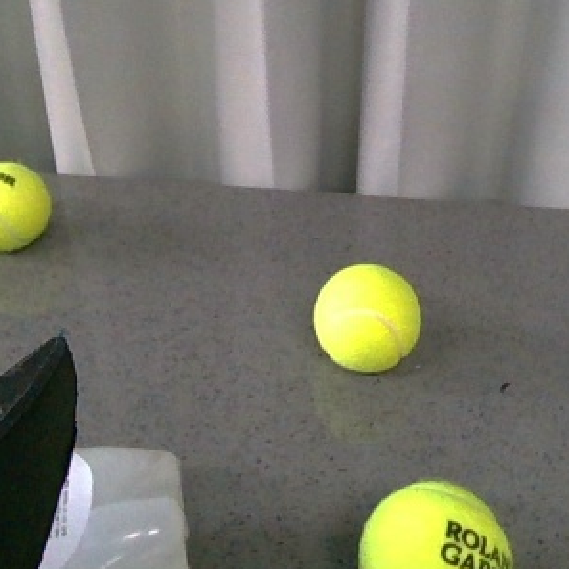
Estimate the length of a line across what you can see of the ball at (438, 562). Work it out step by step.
Physical span ≈ 6.6 cm
Edges: (359, 562), (512, 562)
Apparent span = 512 - 359 = 153 px
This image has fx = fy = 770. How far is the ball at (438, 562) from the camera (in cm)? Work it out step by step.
Depth = focal length · physical span / apparent span = 770 · 6.6 / 153 = 33.2 cm
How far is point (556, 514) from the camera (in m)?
0.404
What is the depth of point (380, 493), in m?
0.413
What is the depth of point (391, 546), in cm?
32.3
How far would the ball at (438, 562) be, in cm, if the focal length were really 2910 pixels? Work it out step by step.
Depth = focal length · physical span / apparent span = 2910 · 6.6 / 153 = 125.5 cm
